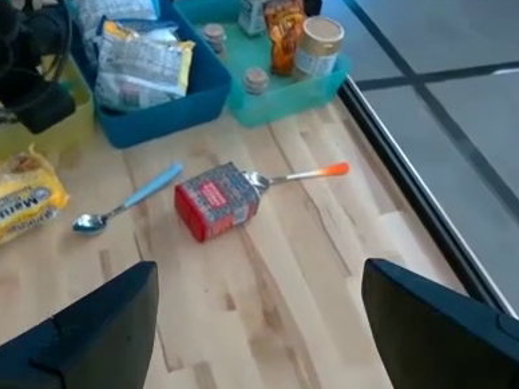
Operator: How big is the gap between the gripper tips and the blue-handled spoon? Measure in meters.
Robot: 0.426 m
